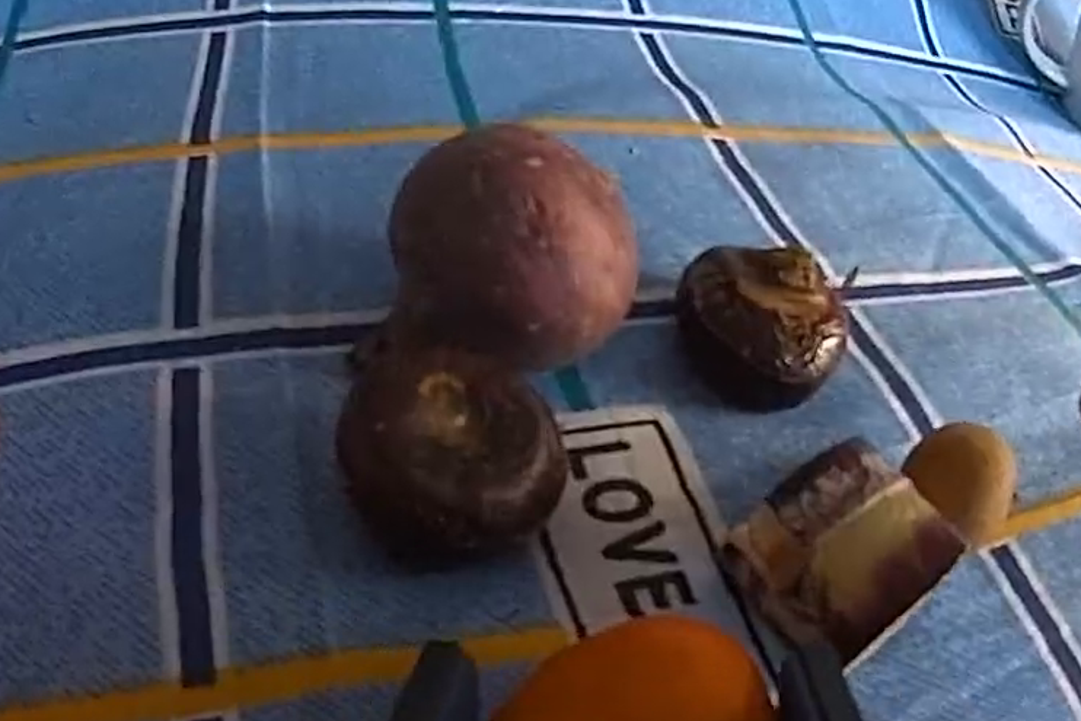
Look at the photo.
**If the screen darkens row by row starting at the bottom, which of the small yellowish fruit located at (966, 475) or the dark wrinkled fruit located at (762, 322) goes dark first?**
the small yellowish fruit

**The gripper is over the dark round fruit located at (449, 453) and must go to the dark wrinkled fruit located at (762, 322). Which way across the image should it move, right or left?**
right

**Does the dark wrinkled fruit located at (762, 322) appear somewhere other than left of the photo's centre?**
yes

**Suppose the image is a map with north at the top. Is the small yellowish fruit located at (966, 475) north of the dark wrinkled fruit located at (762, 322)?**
no

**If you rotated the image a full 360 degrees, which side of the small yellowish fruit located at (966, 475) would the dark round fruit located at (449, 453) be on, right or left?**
left

